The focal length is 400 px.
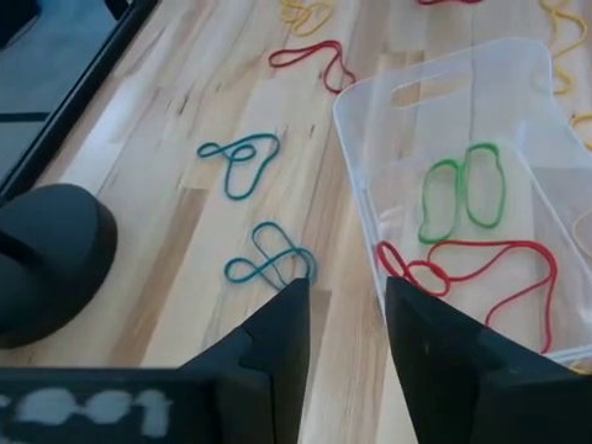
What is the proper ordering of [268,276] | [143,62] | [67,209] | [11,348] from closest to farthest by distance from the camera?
1. [268,276]
2. [11,348]
3. [67,209]
4. [143,62]

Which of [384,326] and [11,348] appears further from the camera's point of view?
[11,348]

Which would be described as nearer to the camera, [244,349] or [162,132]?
[244,349]

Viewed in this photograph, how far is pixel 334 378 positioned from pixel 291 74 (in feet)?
1.027

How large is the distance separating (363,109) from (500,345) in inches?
13.05

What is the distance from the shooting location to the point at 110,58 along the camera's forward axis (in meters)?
0.541

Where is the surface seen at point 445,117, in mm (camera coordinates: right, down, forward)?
(129, -89, 337)

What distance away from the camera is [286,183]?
0.348 meters

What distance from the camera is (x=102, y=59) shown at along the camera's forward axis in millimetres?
533

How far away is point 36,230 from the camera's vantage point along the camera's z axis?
1.198 feet

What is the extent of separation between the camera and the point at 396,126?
348 mm

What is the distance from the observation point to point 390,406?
0.762 ft

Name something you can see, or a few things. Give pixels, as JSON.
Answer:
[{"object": "clear bin", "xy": [559, 160]}]

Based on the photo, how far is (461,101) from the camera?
1.123 feet

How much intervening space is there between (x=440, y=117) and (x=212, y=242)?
0.221 metres

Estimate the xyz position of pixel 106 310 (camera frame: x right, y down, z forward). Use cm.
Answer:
(-15.3, 7.2, 33.0)

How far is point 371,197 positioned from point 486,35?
21.6 centimetres

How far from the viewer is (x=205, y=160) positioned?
1.288ft
